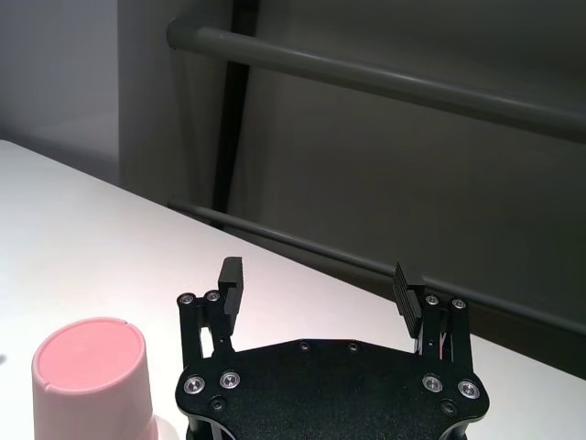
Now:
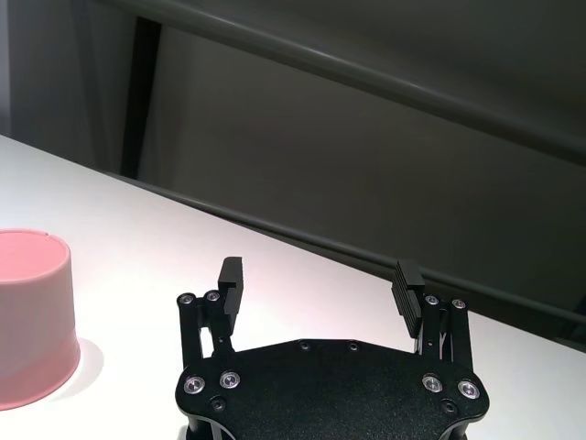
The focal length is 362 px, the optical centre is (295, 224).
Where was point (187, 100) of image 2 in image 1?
[272, 136]
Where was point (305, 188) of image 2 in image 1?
[392, 220]
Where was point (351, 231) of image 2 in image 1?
[445, 266]
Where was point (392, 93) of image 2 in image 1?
[493, 120]
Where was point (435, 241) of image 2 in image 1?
[549, 280]
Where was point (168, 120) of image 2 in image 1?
[254, 156]
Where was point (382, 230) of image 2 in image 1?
[482, 266]
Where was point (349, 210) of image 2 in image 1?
[442, 244]
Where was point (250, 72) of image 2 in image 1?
[333, 105]
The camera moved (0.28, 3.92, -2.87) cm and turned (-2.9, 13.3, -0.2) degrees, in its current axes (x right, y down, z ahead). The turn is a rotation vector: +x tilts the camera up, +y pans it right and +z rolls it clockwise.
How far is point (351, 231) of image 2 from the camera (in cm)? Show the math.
In image 1: (445, 266)
Lens distortion: small
With the camera's turn undone = (445, 266) rotated by (2.9, -13.3, 0.2) degrees = (353, 246)
Shift in y = 246 - 231 = 15 px
Pixels from centre = 246 - 224 = 22 px
Depth = (focal length * move down - pixels from centre * move ahead) / shift = (362 * 3.92 - 22 * (-2.87)) / 15 = (1419.04 - (-63.14)) / 15 = 1482.18 / 15 = 98.8 cm
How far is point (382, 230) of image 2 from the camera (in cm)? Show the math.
In image 1: (482, 266)
Lens distortion: small
With the camera's turn undone = (482, 266) rotated by (2.9, -13.3, 0.2) degrees = (385, 245)
Shift in y = 245 - 230 = 15 px
Pixels from centre = 245 - 224 = 21 px
Depth = (focal length * move down - pixels from centre * move ahead) / shift = (362 * 3.92 - 21 * (-2.87)) / 15 = (1419.04 - (-60.27)) / 15 = 1479.31 / 15 = 98.6 cm
